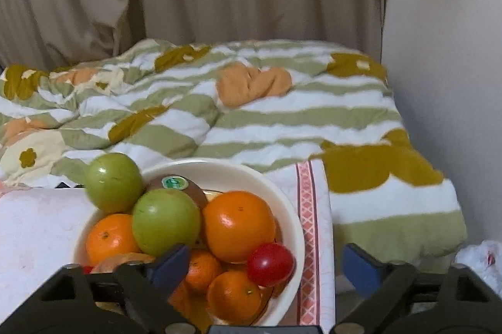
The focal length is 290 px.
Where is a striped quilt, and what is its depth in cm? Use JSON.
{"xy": [151, 104], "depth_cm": 79.7}
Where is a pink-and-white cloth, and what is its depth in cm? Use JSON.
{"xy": [35, 244], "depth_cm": 25.4}
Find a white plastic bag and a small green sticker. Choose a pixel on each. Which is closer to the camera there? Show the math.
White plastic bag: at (490, 259), depth ≈ 44.4 cm
Small green sticker: at (179, 181), depth ≈ 24.8 cm
Depths: 24.8 < 44.4
Closer: small green sticker
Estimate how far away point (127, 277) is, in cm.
8.3
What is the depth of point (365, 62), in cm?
89.9
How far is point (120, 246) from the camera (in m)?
0.20
